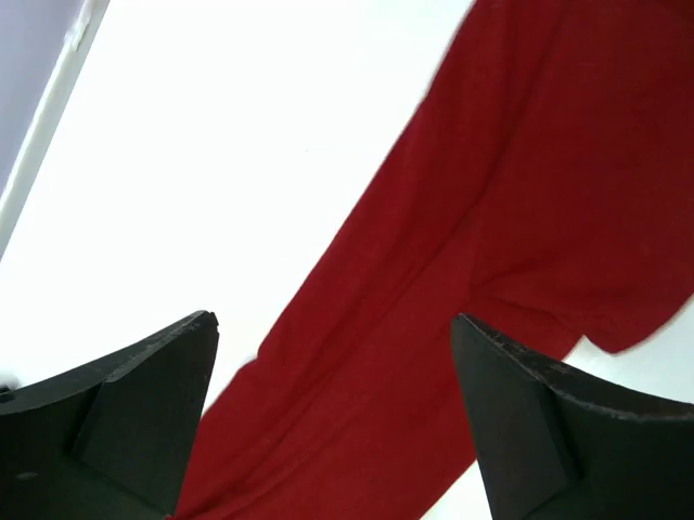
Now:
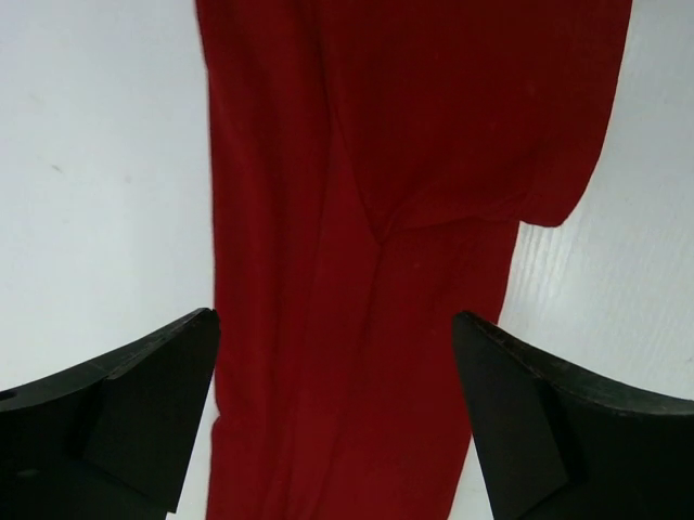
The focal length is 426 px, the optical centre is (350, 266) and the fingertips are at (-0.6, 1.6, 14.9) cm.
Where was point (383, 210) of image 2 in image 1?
[486, 273]
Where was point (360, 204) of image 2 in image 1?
[471, 259]
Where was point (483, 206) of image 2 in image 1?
[565, 308]
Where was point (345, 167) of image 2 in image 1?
[475, 228]
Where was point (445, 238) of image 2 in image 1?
[519, 319]
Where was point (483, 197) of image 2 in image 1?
[568, 302]
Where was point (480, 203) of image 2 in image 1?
[564, 305]
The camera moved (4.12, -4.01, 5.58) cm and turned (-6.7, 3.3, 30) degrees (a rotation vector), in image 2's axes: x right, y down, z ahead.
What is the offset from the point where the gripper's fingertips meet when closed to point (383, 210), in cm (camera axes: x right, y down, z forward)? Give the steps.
Same point in image 1: (486, 273)
Lens distortion: small
Without the rotation = (486, 273) rotated by (6.7, -3.3, -30) degrees = (435, 163)
Disparity in x = 435 - 383 = 52 px
Pixels from centre = 435 - 350 = 85 px
Depth = (focal length * move right - pixels from centre * move ahead) / disparity = (426 * 4.12 - 85 * 5.58) / 52 = (1755.12 - 474.3) / 52 = 1280.82 / 52 = 24.6 cm
Right of the camera = (x - centre x) * depth / focal length = (383 - 350) * 24.6 / 426 = 1.9 cm
Down from the camera = (y - centre y) * depth / focal length = (210 - 266) * 24.6 / 426 = -3.2 cm
From the fingertips = (right, down, depth) - fingertips = (1.9, -3.2, 24.6) - (-0.6, 1.6, 14.9) = (2.5, -4.8, 9.7) cm
Between the fingers? no
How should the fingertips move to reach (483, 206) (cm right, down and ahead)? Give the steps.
Same point in image 1: (565, 308)
Lens distortion: small
Without the rotation = (565, 308) rotated by (6.7, -3.3, -30) degrees = (518, 155)
Disparity in y = 155 - 206 = -51 px
Pixels from centre = 155 - 266 = -111 px
Depth = (focal length * move down - pixels from centre * move ahead) / disparity = (426 * (-4.01) - (-111) * 5.58) / (-51) = (-1708.26 - (-619.38)) / (-51) = -1088.88 / (-51) = 21.4 cm
Right of the camera = (x - centre x) * depth / focal length = (483 - 350) * 21.4 / 426 = 6.7 cm
Down from the camera = (y - centre y) * depth / focal length = (206 - 266) * 21.4 / 426 = -3.0 cm
From the fingertips = (right, down, depth) - fingertips = (6.7, -3.0, 21.4) - (-0.6, 1.6, 14.9) = (7.3, -4.6, 6.5) cm
Between the fingers? no
